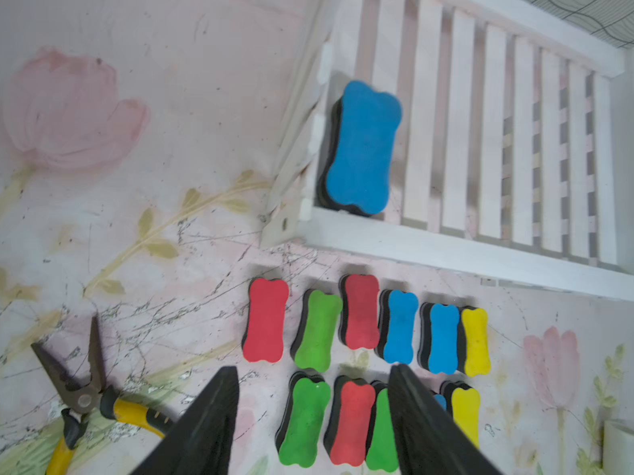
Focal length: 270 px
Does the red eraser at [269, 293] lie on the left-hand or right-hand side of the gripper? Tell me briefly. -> Should be left.
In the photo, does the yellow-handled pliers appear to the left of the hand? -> Yes.
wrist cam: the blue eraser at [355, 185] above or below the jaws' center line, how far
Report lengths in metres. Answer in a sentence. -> It's 0.040 metres up.
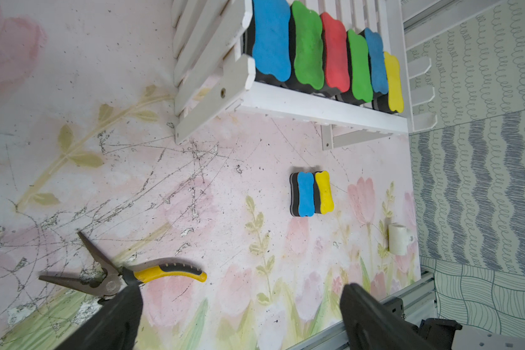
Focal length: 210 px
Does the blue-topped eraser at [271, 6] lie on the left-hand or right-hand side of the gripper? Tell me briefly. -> Should be right.
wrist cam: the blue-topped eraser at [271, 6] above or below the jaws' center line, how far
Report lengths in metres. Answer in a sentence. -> It's 0.125 metres up.
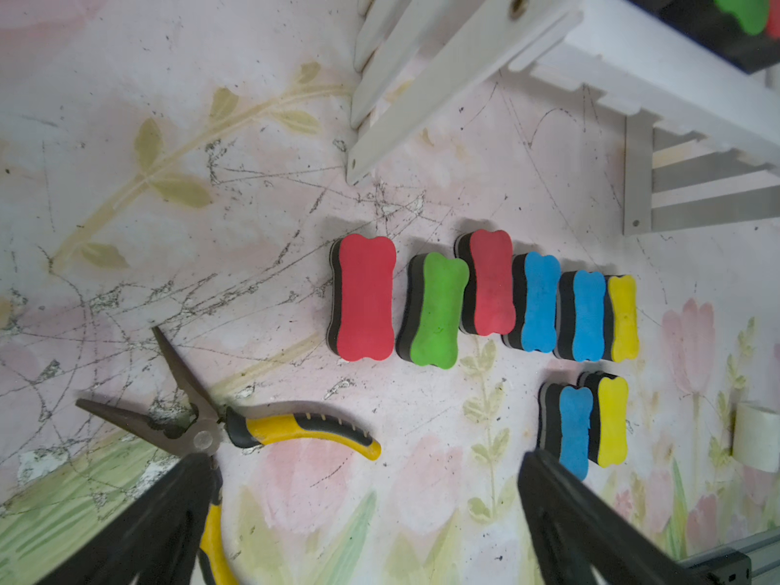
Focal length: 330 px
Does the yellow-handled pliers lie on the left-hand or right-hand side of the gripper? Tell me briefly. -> Should be left.
